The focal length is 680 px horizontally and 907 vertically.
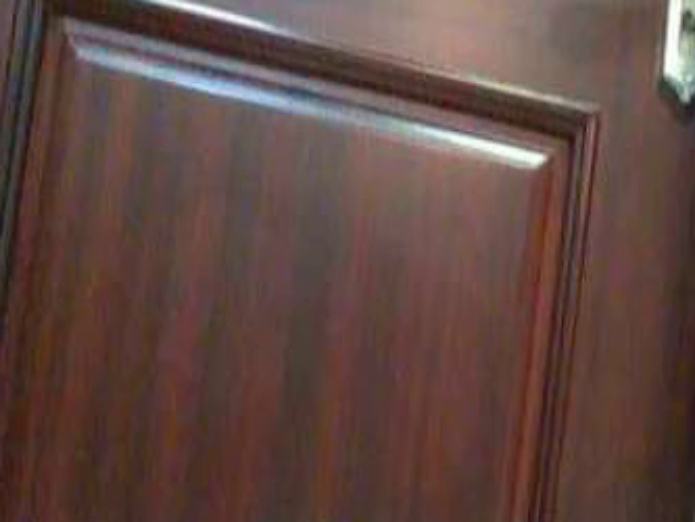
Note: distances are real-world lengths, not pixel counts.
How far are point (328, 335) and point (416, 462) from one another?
10.1 cm

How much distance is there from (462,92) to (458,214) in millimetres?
73

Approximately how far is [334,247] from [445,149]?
0.344ft

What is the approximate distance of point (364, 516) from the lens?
0.52 metres

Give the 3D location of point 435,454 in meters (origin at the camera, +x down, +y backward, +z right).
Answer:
(0.113, -0.516, 0.070)

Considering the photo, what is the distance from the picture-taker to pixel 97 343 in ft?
1.74

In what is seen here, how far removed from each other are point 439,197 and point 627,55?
18.0 cm

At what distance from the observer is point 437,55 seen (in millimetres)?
539

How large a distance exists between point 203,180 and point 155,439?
150 mm

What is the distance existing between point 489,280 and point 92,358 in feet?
0.99

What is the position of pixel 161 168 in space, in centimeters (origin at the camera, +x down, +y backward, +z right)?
(-5.1, -54.0, -13.6)

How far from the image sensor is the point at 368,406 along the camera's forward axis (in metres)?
0.52

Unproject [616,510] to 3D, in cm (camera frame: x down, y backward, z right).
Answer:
(14.9, -50.3, 21.5)

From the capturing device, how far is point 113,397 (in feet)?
1.73

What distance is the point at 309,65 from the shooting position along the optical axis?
54.2 centimetres

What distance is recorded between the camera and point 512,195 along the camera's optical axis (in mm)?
529

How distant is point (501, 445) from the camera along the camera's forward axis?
1.688ft

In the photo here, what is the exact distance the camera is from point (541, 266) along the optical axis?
1.718 feet
